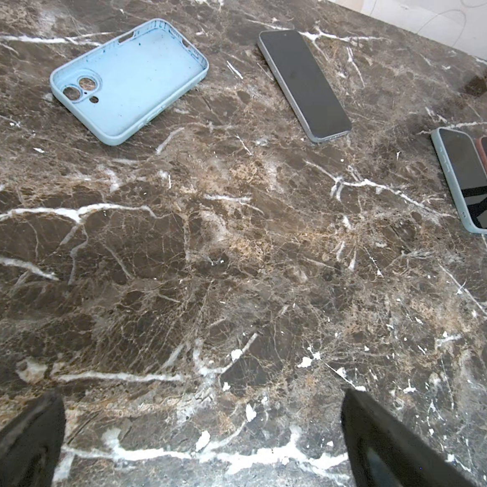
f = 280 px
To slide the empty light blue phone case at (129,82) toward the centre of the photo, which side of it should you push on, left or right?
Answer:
Left
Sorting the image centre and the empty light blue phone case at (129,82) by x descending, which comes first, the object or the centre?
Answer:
The centre
